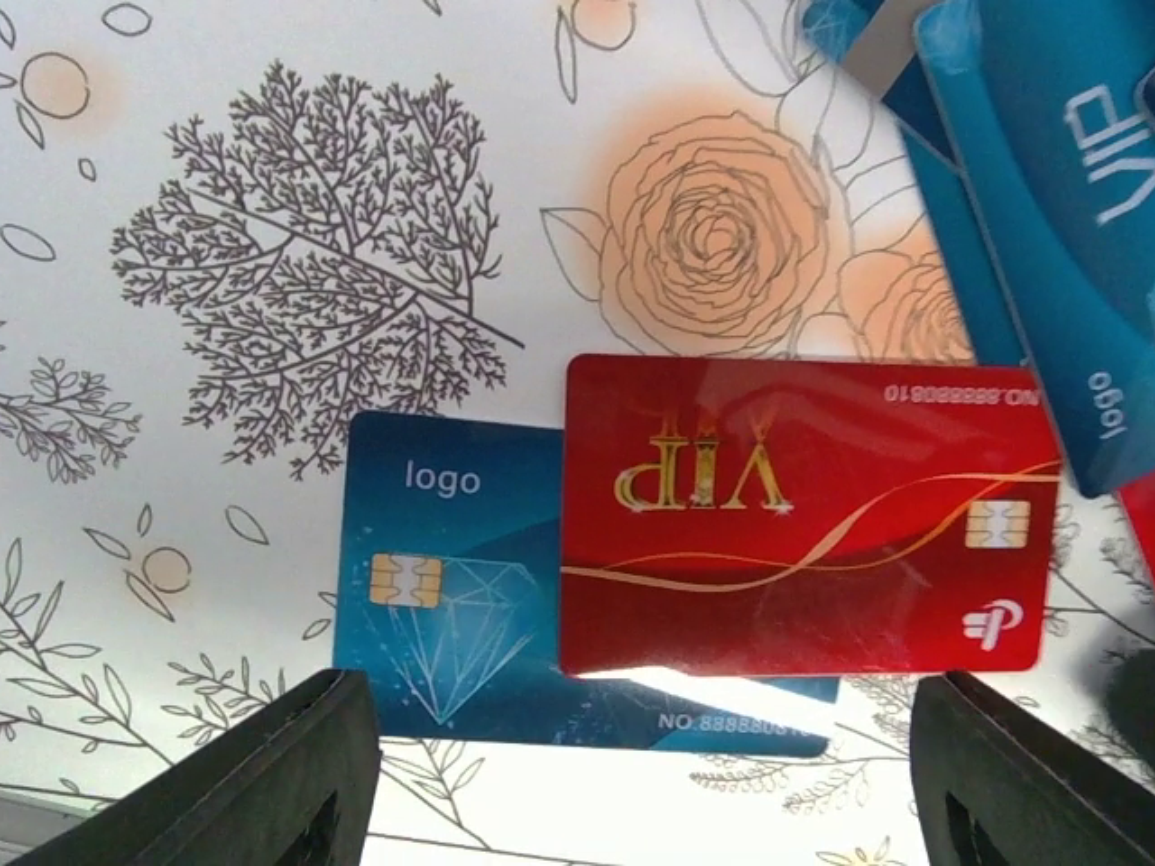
With x set to the blue VIP card at (452, 495)'s center column, would img[:, :x] contain the red card at (807, 515)'s center?
no
Which of the two gets the smaller horizontal pixel coordinate, the red card at (807, 515) or the blue VIP card at (452, 495)?
the blue VIP card
